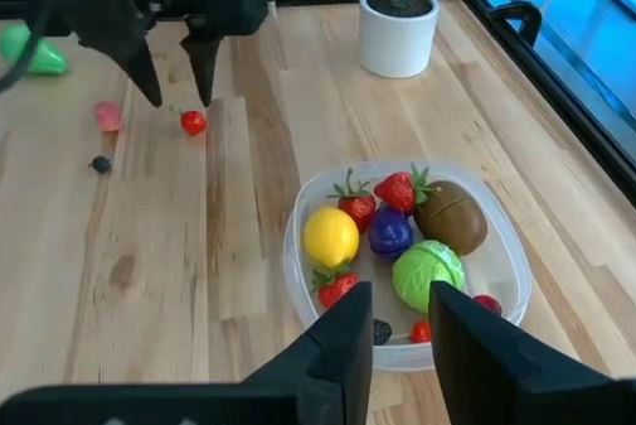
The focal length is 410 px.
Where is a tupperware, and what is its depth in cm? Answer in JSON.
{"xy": [506, 259], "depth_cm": 35.7}
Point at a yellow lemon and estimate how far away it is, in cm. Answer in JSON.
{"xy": [330, 235], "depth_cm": 30.9}
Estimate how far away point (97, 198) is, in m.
0.367
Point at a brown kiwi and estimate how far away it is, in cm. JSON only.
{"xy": [451, 217], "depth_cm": 31.7}
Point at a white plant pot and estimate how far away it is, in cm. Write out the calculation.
Position in the image: (398, 34)
Edges: (359, 39), (432, 39)
Apparent span = 432 - 359 = 73 px
Physical span ≈ 9.0 cm
Depth = focal length × physical span / apparent span = 410 × 9.0 / 73 = 50.5 cm
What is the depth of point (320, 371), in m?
0.061
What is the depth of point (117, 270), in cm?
32.3
